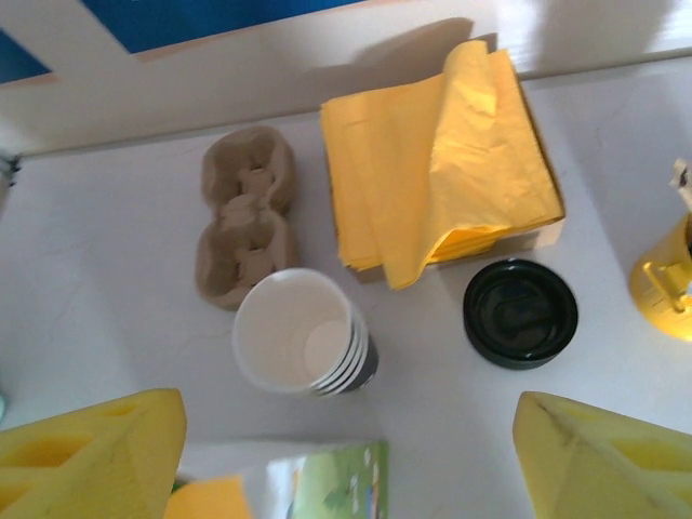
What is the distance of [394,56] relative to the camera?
0.500 meters

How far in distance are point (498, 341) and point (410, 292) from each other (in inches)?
4.51

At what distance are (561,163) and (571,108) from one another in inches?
2.86

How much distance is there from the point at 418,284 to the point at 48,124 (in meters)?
0.635

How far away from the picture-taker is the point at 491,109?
42.7 cm

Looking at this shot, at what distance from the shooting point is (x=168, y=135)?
2.134 feet

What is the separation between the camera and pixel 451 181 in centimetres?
37.9

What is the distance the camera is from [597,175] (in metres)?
0.435

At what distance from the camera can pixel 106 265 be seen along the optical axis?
1.914ft

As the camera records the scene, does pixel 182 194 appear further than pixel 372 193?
Yes

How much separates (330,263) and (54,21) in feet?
1.380

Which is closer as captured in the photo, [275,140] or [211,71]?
[275,140]

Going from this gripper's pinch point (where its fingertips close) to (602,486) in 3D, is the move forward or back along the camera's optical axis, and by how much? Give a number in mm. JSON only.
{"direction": "back", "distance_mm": 30}

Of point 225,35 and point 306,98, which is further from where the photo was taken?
point 306,98

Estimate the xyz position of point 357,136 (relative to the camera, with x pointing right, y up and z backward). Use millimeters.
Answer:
(15, 133, -462)

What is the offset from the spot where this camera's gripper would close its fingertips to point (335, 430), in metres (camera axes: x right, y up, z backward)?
(-0.009, -0.136, -0.325)

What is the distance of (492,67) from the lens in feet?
1.448

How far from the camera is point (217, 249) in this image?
1.529ft

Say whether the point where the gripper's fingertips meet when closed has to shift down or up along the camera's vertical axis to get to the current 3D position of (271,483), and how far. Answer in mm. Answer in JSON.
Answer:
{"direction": "down", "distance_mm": 66}

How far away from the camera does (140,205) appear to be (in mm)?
604

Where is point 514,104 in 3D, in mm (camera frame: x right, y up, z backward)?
(170, 155, -423)

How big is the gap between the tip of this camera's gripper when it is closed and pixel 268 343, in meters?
0.247

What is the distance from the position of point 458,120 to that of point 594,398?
0.279 m

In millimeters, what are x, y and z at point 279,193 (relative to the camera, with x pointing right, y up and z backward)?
(-70, 72, -461)

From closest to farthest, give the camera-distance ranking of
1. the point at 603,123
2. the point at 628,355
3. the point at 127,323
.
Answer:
the point at 628,355
the point at 603,123
the point at 127,323

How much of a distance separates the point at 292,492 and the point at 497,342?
0.216 metres

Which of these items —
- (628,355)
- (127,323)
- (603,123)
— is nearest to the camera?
(628,355)
